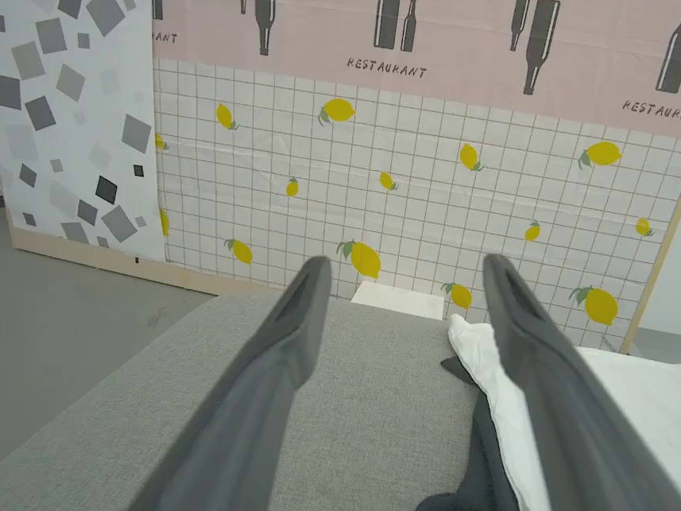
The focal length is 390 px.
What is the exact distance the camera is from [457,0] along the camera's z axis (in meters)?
0.762

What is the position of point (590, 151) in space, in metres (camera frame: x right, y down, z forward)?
(0.548, -0.229, 0.786)

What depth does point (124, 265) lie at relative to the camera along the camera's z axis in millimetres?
1276

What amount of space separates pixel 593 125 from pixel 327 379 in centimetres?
78.8

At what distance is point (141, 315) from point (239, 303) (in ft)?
2.475

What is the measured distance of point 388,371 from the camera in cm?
38.5

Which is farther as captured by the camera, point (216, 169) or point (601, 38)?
point (216, 169)

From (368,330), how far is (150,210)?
36.68 inches

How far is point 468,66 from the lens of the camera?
800 mm

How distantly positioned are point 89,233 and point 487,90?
47.49 inches

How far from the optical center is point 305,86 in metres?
0.913

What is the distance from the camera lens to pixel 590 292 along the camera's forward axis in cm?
89.1

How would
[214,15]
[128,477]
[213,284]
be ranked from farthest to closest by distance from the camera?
1. [213,284]
2. [214,15]
3. [128,477]

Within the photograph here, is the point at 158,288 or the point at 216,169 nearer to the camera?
the point at 216,169

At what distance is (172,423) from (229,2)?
0.915 m

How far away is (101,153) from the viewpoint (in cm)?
114.2

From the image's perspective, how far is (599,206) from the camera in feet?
2.680

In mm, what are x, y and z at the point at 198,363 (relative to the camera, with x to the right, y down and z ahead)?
(-134, 102, 393)

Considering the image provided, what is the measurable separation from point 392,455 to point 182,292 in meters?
1.083

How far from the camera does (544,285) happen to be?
36.08 inches

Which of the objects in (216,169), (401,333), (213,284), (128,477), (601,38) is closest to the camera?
(128,477)

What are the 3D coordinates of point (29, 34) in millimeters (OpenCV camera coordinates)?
(-812, -578, 1063)

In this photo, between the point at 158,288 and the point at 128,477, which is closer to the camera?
the point at 128,477
